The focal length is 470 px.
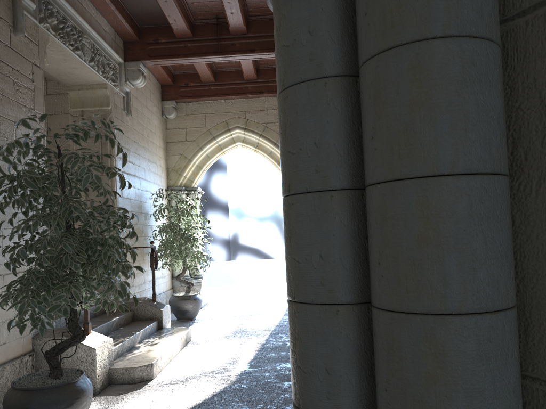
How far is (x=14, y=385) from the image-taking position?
87.9 inches

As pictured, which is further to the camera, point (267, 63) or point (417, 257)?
point (267, 63)

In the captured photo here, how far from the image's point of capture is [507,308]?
819mm

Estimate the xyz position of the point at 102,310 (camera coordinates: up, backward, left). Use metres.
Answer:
(-0.80, -4.51, 1.63)

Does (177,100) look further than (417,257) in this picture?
Yes

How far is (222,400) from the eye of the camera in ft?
9.26

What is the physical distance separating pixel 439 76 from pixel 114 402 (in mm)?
2782

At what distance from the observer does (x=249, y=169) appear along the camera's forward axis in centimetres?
854

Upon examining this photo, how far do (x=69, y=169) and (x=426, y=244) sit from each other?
7.08ft

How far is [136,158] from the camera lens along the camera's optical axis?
5363mm

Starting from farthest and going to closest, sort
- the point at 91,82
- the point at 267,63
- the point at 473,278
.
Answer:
1. the point at 267,63
2. the point at 91,82
3. the point at 473,278

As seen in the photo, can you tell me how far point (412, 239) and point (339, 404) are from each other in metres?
0.38

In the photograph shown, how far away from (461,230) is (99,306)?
2.47 m

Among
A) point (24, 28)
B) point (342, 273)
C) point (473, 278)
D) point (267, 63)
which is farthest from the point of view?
point (267, 63)

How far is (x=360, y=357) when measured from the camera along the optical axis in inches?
37.3

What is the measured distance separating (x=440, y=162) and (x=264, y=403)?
89.7 inches

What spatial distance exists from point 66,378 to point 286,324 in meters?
3.08

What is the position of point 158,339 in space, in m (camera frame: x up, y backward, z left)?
(-0.99, -4.12, 1.00)

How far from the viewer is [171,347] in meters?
3.86

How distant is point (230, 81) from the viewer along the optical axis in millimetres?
6564

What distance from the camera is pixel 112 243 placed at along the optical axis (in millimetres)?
2502

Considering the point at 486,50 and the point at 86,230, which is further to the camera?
the point at 86,230

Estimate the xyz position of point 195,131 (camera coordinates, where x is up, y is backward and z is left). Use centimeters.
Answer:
(135, -671, 110)
